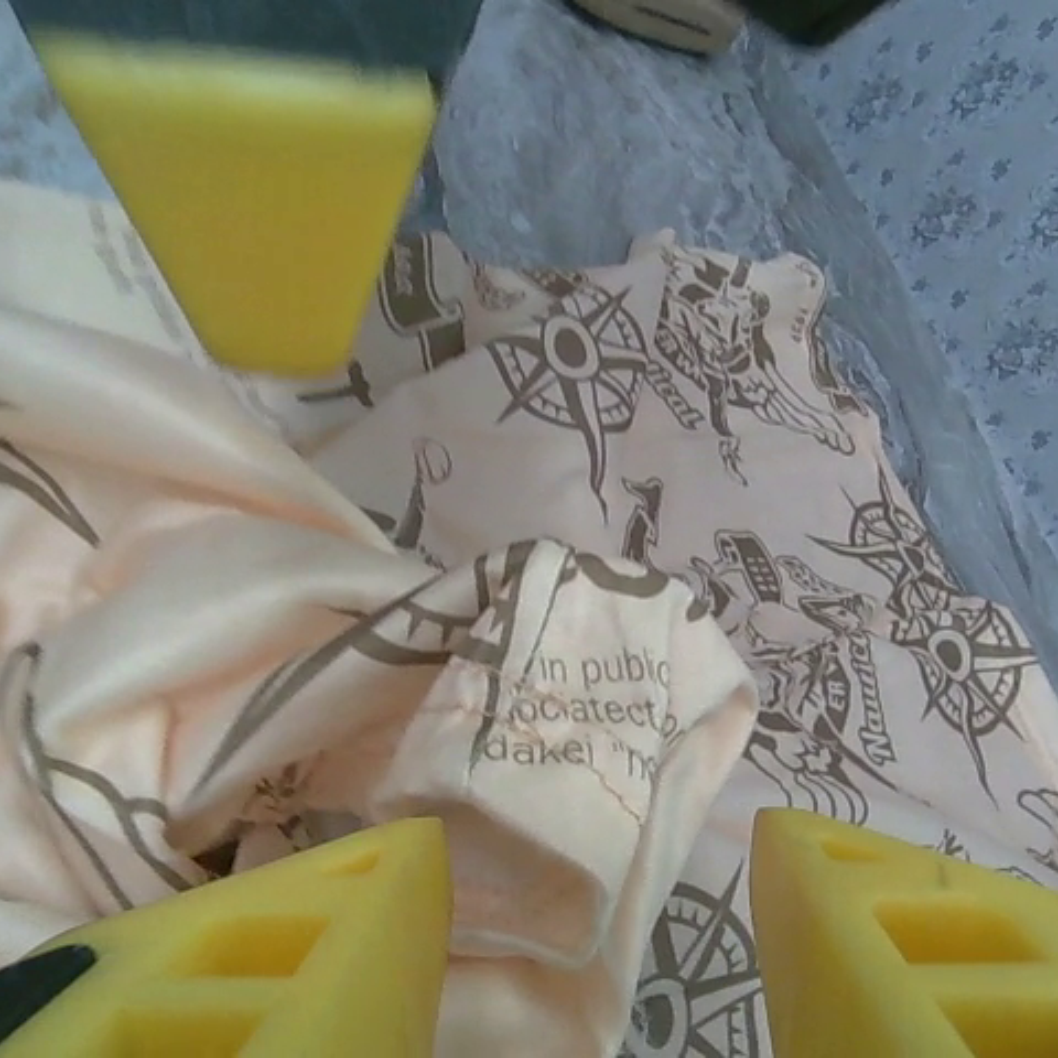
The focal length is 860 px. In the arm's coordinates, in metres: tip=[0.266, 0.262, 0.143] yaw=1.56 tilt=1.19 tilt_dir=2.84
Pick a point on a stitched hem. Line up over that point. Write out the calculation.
Stitched hem: pixel (569, 750)
Going straight down, the gripper lands at: (470, 914)
Error right in the image ~ 0.005 m
Error up in the image ~ 0.018 m
Image right, in the arm's axes = (cos(yaw), sin(yaw)) = (cos(1.56), sin(1.56)) = (0.011, 1.000)
Image up, in the arm's axes = (-sin(yaw), cos(yaw)) = (-1.000, 0.011)
Move = error right * image right + error up * image up = 0.005 * (0.011, 1.000) + 0.018 * (-1.000, 0.011) = (-0.018, 0.005) m
Target = tip + move = (0.266, 0.262) + (-0.018, 0.005) = (0.248, 0.267) m
Distance to move = sqrt((-0.018)**2 + 0.005**2) = 0.019 m
Lined up already (within 0.02 m)? 0.019 < 0.02, so yes
